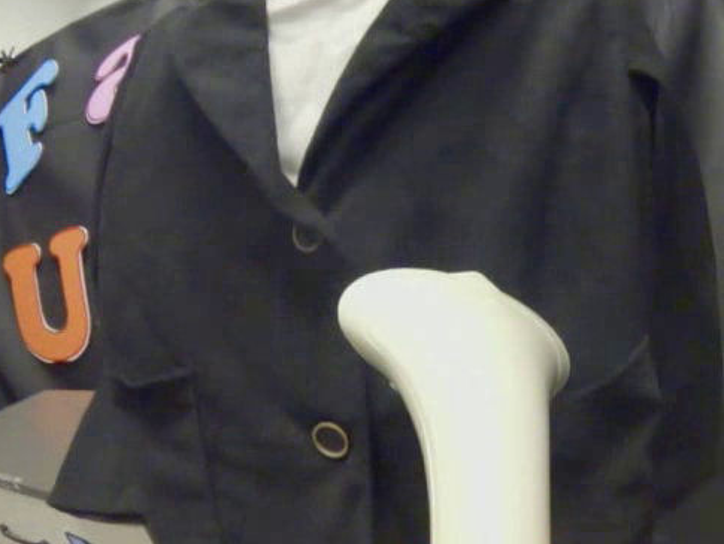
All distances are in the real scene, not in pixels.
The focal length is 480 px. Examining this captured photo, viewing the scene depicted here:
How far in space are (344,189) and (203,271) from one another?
0.094 meters

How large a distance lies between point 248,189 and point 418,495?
0.213m

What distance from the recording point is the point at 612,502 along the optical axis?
19.5 cm

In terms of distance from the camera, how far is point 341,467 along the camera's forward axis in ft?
0.755

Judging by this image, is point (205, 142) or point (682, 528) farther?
point (682, 528)

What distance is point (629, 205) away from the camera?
21.9 centimetres

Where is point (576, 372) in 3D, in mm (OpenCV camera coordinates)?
(103, 55, 211)

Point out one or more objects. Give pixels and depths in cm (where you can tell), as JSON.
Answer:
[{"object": "garment steamer", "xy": [473, 487]}, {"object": "dark jacket", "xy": [426, 251], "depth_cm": 24.2}]

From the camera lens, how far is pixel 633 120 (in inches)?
9.02

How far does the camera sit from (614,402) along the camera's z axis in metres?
0.202

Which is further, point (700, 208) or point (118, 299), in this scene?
point (118, 299)

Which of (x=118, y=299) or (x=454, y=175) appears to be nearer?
(x=454, y=175)

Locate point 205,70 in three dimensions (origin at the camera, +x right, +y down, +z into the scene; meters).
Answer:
(-0.116, -0.159, 0.287)

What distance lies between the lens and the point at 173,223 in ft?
0.917

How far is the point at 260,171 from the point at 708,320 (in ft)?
0.956

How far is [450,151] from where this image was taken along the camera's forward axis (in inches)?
9.81

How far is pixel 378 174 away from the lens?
0.256 metres

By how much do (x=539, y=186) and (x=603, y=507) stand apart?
198mm
